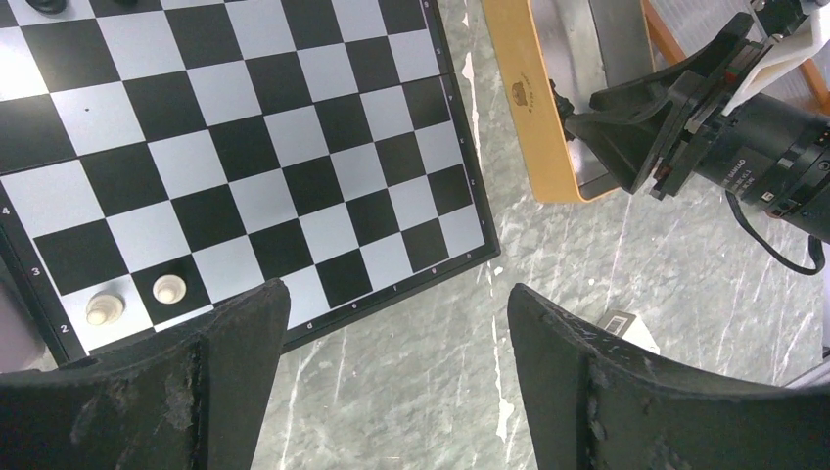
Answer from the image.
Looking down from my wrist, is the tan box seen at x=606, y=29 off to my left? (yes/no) no
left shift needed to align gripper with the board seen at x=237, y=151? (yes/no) yes
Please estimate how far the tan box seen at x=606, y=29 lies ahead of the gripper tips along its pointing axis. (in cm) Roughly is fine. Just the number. 30
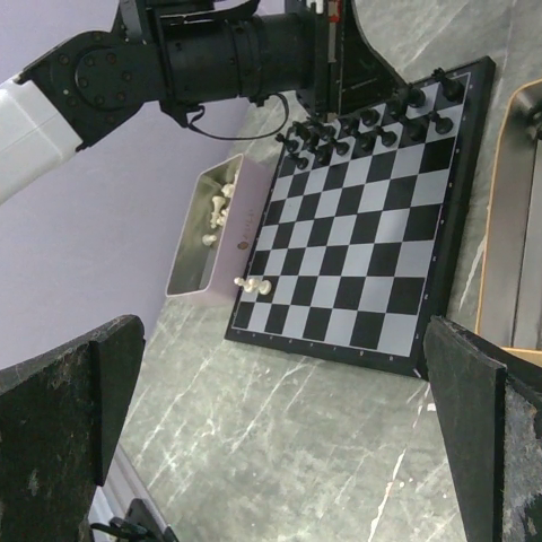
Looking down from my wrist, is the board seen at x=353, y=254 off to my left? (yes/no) no
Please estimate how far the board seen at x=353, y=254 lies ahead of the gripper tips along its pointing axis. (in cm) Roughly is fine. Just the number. 22
